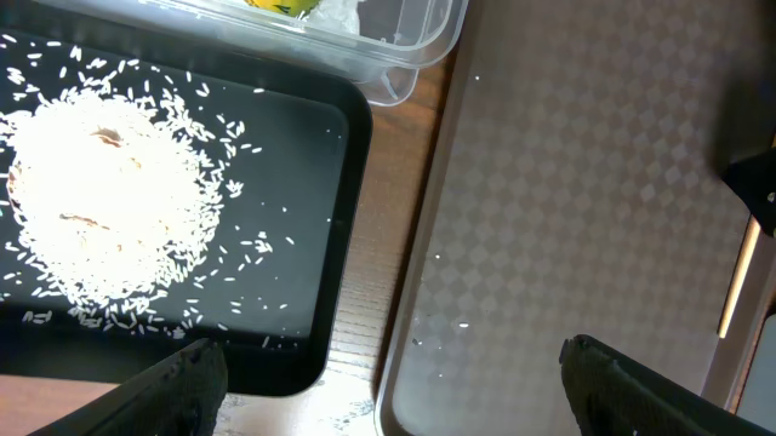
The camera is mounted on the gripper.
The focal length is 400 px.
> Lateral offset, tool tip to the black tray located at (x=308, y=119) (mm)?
left by 52
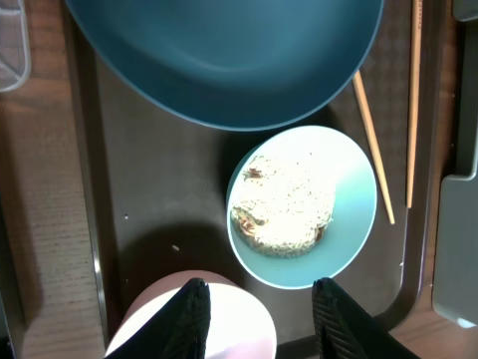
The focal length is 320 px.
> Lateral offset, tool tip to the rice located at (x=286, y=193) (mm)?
right by 23
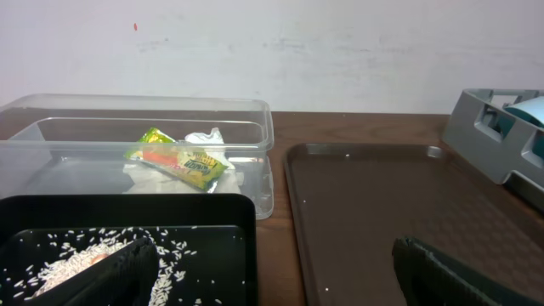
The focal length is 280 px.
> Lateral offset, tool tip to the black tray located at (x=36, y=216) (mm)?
left by 257
